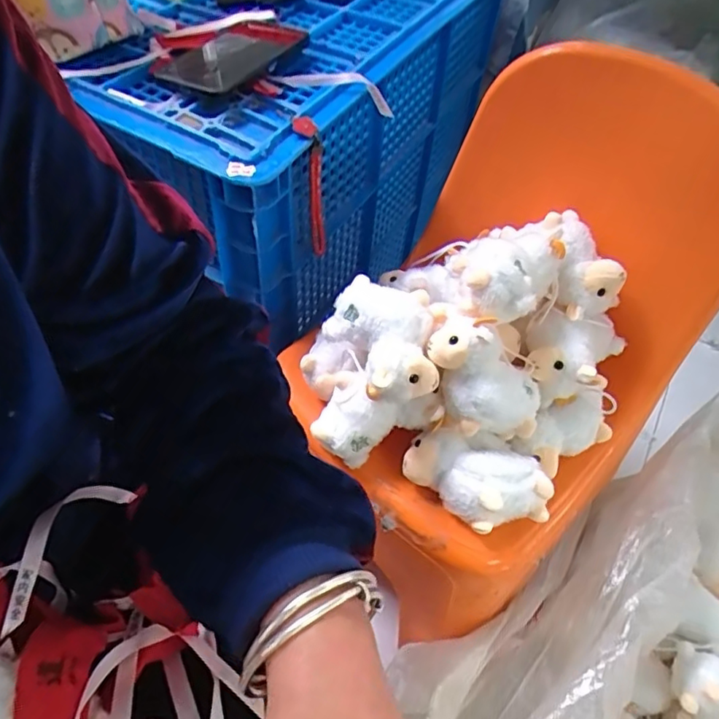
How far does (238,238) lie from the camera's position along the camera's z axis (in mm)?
538

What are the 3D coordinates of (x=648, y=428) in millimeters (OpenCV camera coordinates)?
(508, 121, 999)

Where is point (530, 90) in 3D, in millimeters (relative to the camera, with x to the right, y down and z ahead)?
(193, -304, 642)

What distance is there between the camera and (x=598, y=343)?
1.808 feet

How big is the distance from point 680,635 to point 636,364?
1.075 feet

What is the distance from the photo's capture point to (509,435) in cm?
52.3

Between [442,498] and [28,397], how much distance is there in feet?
1.14

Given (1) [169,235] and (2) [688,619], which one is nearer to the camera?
(1) [169,235]

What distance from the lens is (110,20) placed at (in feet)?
1.77

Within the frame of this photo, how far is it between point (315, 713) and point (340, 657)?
0.067 ft

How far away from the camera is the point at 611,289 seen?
53.1cm

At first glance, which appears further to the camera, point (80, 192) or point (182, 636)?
point (182, 636)

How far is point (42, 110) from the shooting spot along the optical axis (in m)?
0.24

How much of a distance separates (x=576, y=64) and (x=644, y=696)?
26.77 inches

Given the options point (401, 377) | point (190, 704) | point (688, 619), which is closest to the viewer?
point (190, 704)

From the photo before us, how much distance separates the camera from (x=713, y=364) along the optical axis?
44.27 inches

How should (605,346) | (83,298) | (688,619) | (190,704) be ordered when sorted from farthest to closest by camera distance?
(688,619)
(605,346)
(190,704)
(83,298)

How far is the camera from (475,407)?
0.48 m

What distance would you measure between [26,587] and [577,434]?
1.482 ft

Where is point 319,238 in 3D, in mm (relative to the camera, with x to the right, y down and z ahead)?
(-43, -129, 606)

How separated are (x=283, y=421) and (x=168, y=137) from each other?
0.32m

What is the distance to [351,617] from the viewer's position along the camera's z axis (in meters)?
0.23

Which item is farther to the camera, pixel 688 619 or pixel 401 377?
pixel 688 619
